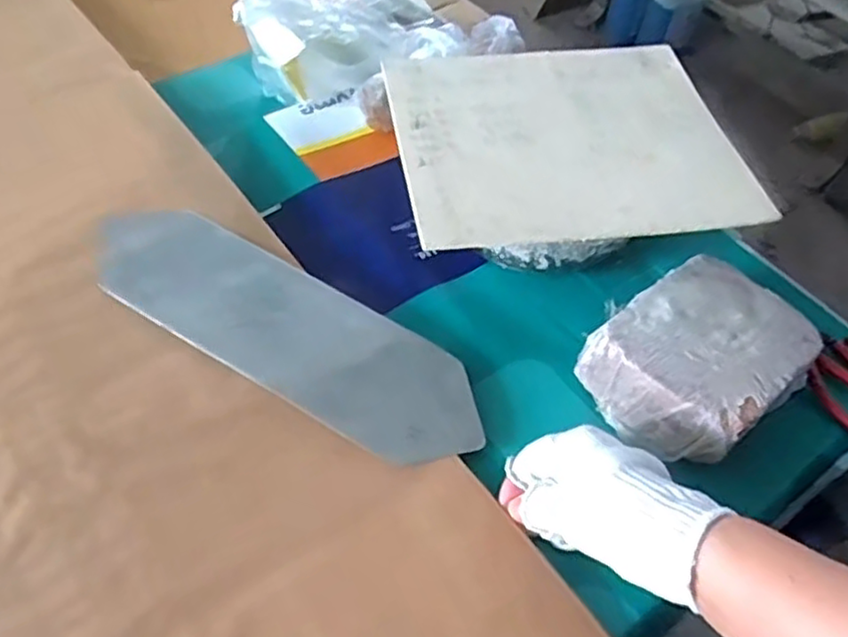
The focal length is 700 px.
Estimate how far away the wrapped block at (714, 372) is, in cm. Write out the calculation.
Edges: (619, 438), (777, 294)
Real size ≈ 15.2 cm
Size in the image = sqrt((777 - 619)^2 + (438 - 294)^2) = 214 px
Distance = focal length * real size / size in the image = 700 * 15.2 / 214 = 49.7 cm
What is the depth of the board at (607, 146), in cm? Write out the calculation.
Edges: (400, 162), (732, 141)
Real size ≈ 27.7 cm
Size in the image = sqrt((732 - 400)^2 + (162 - 141)^2) = 333 px
Distance = focal length * real size / size in the image = 700 * 27.7 / 333 = 58.2 cm
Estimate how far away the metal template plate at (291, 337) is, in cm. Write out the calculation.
Edges: (100, 226), (484, 447)
Real size ≈ 32.9 cm
Size in the image = sqrt((484 - 100)^2 + (447 - 226)^2) = 443 px
Distance = focal length * real size / size in the image = 700 * 32.9 / 443 = 52.0 cm
